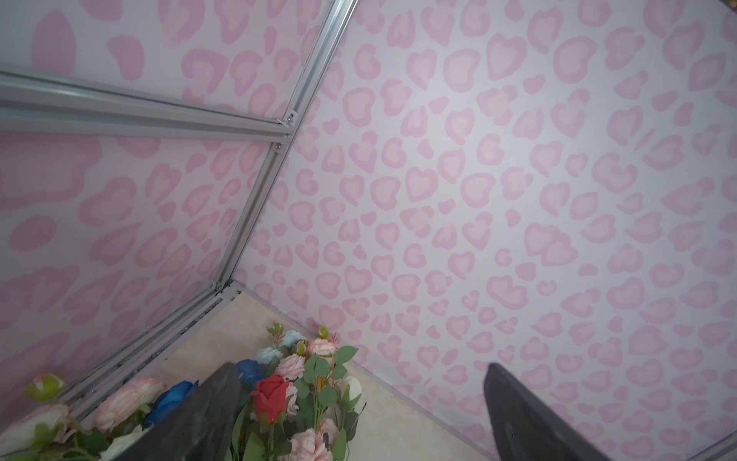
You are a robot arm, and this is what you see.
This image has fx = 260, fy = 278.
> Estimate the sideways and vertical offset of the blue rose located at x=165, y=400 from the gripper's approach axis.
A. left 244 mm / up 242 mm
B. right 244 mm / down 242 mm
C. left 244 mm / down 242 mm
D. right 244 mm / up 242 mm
C
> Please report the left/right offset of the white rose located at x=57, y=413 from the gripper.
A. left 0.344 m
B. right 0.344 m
A
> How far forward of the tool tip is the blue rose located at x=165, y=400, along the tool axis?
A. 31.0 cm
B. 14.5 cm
B
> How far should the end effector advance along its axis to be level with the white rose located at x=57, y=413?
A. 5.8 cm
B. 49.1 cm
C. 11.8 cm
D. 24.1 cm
C
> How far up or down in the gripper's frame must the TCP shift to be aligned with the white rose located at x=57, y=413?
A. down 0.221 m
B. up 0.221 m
A
